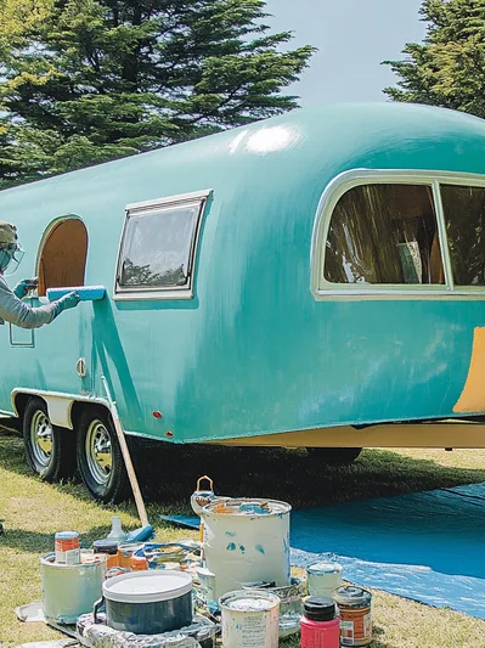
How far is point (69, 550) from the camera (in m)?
4.832
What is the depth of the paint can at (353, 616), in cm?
446.5
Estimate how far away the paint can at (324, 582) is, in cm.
470.7
